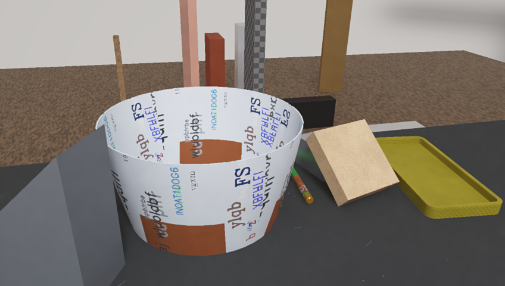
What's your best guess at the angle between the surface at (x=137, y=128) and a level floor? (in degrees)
80°
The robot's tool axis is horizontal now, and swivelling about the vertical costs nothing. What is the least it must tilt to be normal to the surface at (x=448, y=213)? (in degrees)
0°
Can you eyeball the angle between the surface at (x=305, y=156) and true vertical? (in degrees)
0°
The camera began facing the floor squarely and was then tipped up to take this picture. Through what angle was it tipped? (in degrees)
65°
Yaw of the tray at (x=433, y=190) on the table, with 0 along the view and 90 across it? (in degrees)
9°
